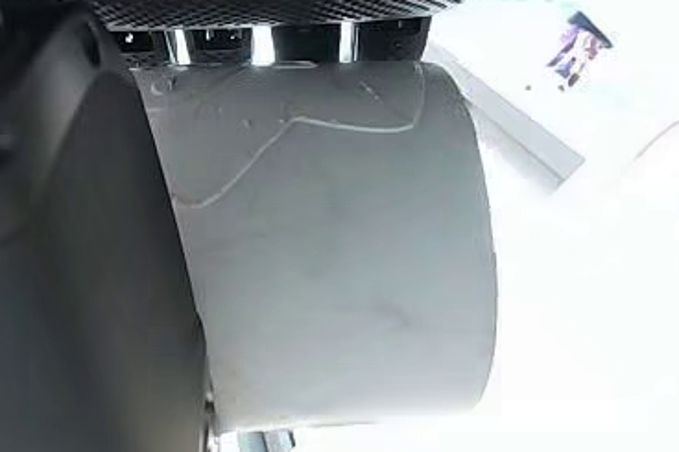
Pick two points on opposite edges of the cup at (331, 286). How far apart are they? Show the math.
Physical span: about 6.0 cm
Edges: (306, 67), (347, 421)
Apparent span = sqrt((347 - 306)^2 + (421 - 67)^2) = 356 px
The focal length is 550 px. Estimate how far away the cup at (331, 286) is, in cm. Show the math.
Distance from the camera = focal length * physical span / apparent span = 550 * 6.0 / 356 = 9.3 cm
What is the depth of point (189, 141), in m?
0.092
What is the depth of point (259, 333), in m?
0.087
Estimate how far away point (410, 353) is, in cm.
9.1
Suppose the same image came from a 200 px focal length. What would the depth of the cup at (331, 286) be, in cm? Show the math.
Distance from the camera = focal length * physical span / apparent span = 200 * 6.0 / 356 = 3.4 cm
